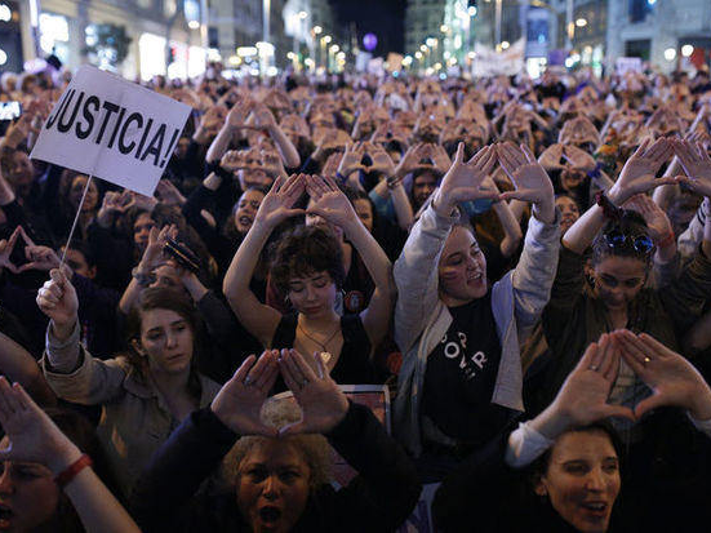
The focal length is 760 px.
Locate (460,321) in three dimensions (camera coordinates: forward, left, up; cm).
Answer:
(301, -41, -22)

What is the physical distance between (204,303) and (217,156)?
107 inches

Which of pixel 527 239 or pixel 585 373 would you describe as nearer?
pixel 585 373

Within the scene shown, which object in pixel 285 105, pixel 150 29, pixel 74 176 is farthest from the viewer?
pixel 150 29

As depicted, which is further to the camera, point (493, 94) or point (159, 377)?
point (493, 94)

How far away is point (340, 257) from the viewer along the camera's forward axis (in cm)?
317

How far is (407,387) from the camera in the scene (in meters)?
2.95

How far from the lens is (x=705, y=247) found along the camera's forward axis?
3.16 m

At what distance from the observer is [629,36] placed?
5286 centimetres

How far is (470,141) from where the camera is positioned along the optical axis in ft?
23.3

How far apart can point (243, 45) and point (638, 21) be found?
33013mm

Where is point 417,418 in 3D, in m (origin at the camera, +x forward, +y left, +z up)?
(2.92, -0.24, -0.58)

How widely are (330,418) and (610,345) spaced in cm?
78

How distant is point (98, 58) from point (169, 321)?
116ft

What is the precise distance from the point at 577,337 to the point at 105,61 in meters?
33.4

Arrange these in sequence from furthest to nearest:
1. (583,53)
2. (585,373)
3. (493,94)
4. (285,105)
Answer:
(583,53)
(493,94)
(285,105)
(585,373)

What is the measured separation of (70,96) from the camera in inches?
143

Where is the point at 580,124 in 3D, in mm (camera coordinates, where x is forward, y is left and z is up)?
(7425, -2192, 1385)

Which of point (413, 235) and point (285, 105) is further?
point (285, 105)

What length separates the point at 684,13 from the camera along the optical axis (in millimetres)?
48369

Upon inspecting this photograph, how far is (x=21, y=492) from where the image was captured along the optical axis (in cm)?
214

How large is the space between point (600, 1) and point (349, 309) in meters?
64.5

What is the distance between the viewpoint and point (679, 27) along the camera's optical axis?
48684 mm
